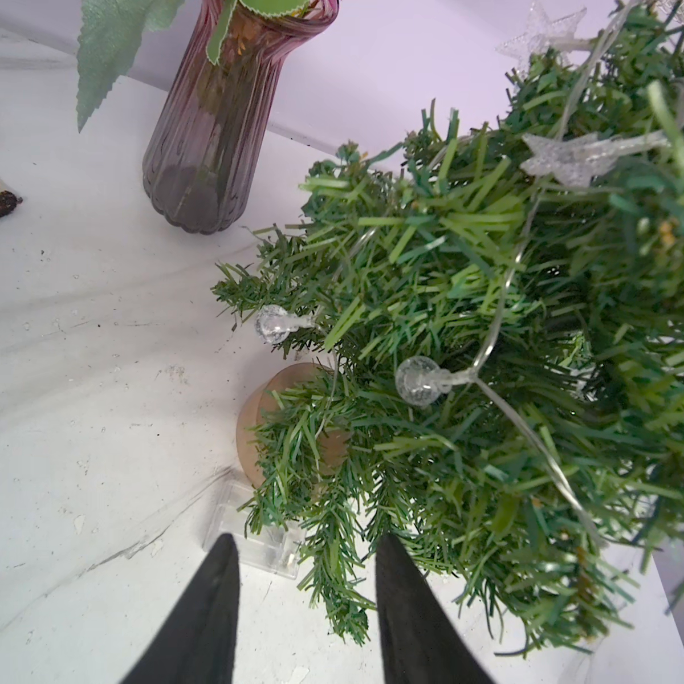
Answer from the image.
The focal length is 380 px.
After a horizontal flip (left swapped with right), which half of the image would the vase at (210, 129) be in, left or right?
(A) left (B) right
B
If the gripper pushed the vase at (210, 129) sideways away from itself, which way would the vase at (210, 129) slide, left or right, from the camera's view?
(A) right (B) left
B
